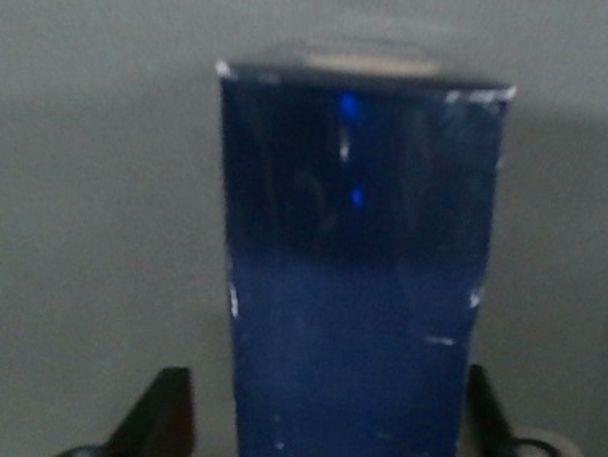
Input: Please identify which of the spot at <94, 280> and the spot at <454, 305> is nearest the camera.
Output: the spot at <454, 305>
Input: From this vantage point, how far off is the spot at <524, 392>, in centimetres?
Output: 22.0 cm
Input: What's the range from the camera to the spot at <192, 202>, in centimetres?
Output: 20.7 cm
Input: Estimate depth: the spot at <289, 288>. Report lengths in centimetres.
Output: 11.3 cm
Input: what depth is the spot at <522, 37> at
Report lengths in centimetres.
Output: 17.5 cm
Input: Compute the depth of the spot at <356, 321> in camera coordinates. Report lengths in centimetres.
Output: 11.3 cm
